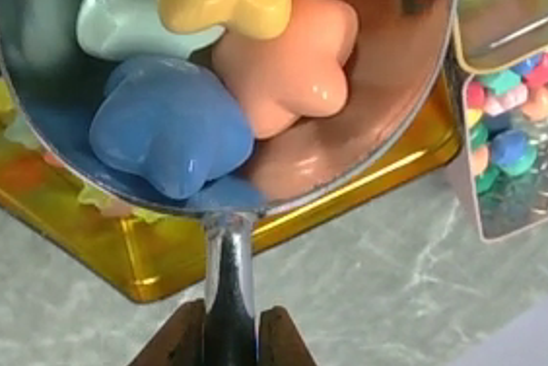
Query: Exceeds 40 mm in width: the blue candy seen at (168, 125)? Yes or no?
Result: No
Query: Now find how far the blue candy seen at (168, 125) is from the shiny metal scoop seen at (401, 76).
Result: Approximately 35 mm
